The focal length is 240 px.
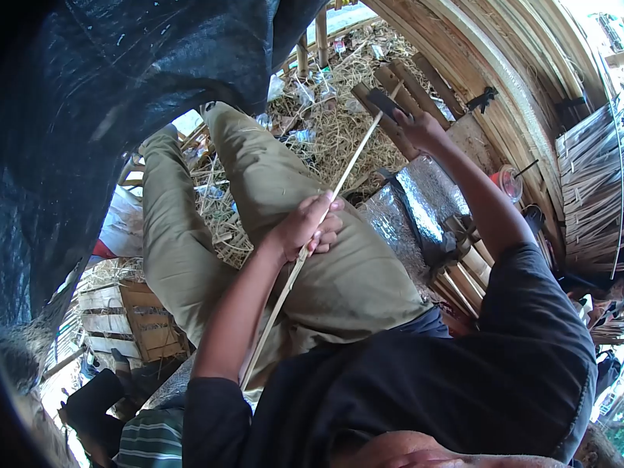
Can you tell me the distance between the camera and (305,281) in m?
0.392

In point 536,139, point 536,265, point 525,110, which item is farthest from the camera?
point 536,139

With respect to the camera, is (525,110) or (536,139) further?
(536,139)

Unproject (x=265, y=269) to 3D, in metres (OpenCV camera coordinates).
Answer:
(-0.072, 0.054, 0.364)

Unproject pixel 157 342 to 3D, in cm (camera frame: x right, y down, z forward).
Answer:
(-72.9, 48.9, 84.9)

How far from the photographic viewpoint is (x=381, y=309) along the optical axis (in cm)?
36.4

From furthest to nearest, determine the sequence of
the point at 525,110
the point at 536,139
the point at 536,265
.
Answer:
1. the point at 536,139
2. the point at 525,110
3. the point at 536,265

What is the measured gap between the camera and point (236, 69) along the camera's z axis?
0.347 meters

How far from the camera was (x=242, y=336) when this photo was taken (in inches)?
12.92

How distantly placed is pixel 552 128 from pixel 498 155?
204 mm

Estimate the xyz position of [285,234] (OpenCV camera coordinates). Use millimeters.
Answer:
(-40, 1, 363)

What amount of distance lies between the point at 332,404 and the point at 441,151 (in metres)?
0.434

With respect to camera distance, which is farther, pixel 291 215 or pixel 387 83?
pixel 387 83

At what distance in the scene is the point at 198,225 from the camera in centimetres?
55.3

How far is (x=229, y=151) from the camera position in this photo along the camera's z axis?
48.7cm

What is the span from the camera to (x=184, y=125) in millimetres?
1143

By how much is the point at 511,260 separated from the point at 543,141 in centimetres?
38.9

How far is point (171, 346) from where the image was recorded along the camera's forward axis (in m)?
0.951

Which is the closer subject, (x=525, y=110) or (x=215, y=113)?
(x=525, y=110)

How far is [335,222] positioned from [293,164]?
196 mm

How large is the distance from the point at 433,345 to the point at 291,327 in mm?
249

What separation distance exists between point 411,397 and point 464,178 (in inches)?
13.93

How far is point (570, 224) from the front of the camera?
380 millimetres
